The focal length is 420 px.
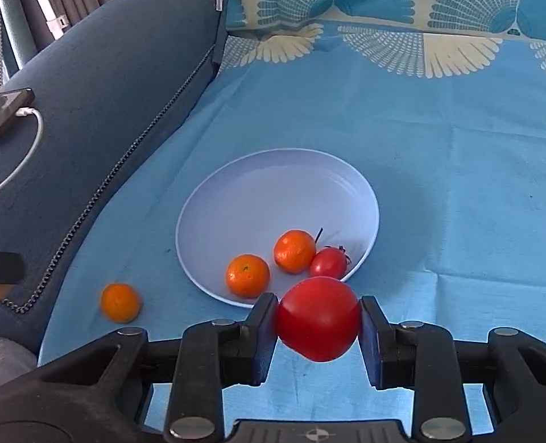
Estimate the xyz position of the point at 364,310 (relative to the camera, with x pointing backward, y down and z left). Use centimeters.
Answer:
(-12.4, 2.7, -2.7)

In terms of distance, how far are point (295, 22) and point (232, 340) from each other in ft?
2.175

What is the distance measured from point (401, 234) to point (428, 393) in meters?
0.339

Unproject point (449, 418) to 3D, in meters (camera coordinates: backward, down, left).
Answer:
(-0.059, 0.032, -0.027)

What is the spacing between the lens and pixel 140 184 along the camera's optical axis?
1.583 feet

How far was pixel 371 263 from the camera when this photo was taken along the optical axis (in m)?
0.378

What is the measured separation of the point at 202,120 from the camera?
54.4 centimetres

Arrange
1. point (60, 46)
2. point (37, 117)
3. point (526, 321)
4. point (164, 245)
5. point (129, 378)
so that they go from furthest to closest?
point (60, 46) → point (164, 245) → point (37, 117) → point (526, 321) → point (129, 378)

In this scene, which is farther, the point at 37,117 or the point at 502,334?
the point at 37,117

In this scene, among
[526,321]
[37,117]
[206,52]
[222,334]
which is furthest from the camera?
[206,52]

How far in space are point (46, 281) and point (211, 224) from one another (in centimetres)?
18.2

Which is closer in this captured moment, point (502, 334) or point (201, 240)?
point (502, 334)

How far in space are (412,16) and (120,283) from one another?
1.862 ft

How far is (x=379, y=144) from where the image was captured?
47.9 centimetres

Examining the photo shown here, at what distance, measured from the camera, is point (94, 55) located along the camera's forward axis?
0.472 m

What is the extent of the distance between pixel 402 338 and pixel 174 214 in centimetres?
39.1

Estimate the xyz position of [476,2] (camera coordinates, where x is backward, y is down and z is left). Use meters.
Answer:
(-0.540, -0.339, -0.307)

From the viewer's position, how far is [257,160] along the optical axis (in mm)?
468

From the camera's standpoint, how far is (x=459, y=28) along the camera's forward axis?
0.577 m

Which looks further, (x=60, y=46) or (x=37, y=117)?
(x=60, y=46)

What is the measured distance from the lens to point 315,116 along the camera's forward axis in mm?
533

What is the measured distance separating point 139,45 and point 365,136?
32.0 centimetres

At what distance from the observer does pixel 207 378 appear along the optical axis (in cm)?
7.6
